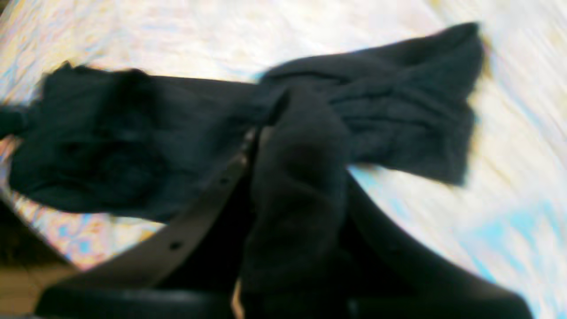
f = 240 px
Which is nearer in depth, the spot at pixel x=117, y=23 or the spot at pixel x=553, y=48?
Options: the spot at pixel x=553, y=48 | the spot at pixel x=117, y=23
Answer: the spot at pixel x=553, y=48
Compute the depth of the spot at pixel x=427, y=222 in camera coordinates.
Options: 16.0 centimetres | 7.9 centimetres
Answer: 16.0 centimetres
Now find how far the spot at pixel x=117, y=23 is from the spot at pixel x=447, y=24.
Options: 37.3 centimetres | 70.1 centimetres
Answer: 37.3 centimetres
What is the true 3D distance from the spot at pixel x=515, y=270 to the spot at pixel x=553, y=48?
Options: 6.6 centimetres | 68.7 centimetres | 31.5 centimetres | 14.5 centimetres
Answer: 14.5 centimetres
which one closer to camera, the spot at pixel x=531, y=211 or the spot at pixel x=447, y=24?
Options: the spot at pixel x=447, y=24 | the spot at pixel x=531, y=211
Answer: the spot at pixel x=531, y=211
